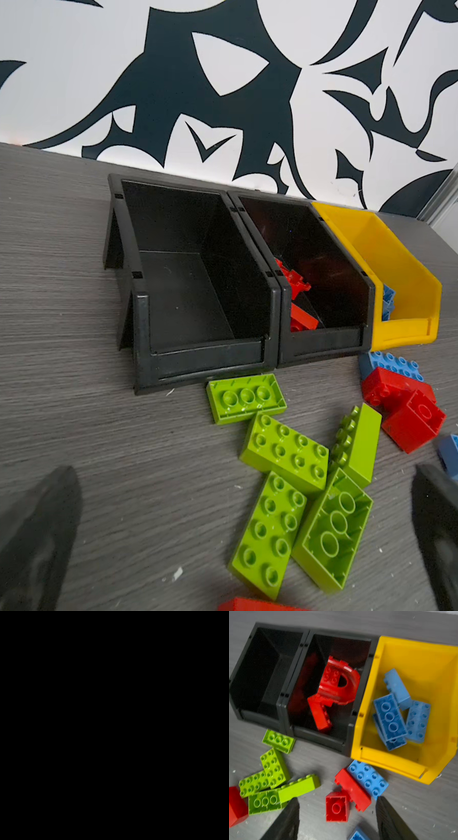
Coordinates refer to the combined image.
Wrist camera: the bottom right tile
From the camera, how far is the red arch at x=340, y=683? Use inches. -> The camera is 11.2 inches from the red arch at x=340, y=683.
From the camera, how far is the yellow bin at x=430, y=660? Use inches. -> The camera is 8.7 inches from the yellow bin at x=430, y=660.
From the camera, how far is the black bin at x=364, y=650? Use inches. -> The camera is 9.6 inches from the black bin at x=364, y=650.
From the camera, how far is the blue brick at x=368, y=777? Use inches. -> The camera is 9.1 inches from the blue brick at x=368, y=777.
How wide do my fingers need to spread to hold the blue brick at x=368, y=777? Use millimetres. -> Somewhere near 33 millimetres.
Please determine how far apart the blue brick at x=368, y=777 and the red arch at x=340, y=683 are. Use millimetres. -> Roughly 173 millimetres.
